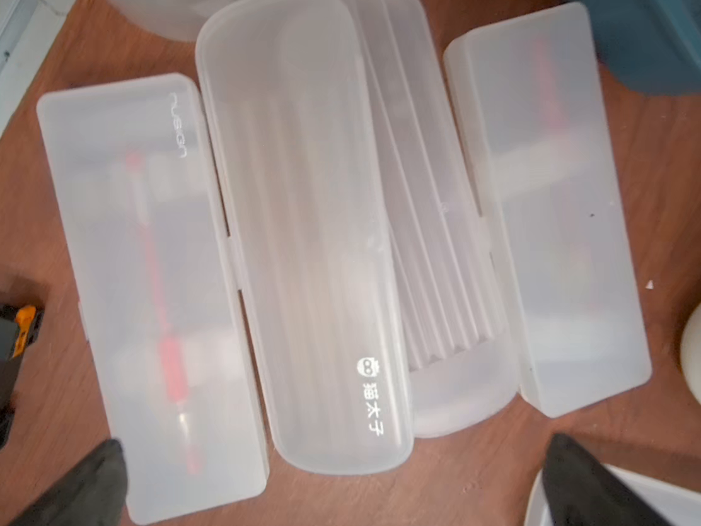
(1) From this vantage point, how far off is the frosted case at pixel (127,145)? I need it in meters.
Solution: 0.200 m.
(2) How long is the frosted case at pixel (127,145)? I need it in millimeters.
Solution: 202 mm.
